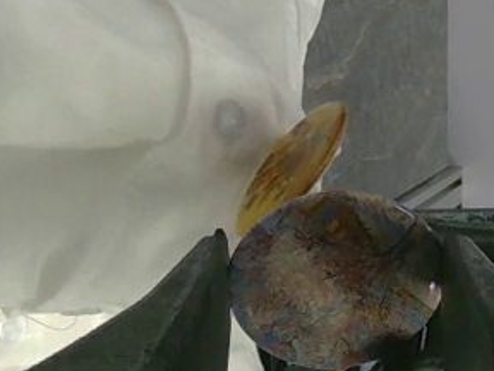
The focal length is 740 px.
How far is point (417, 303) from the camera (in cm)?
15.2
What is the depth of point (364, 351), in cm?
15.4
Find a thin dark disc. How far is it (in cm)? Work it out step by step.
Pixel: (338, 256)
Opposite edges: (335, 193), (335, 368)
Span in pixels = 368 - 193 = 175 px
Physical span ≈ 3.7 cm
Distance = focal length × physical span / span in pixels = 740 × 3.7 / 175 = 15.6 cm
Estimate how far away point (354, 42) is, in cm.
55.7
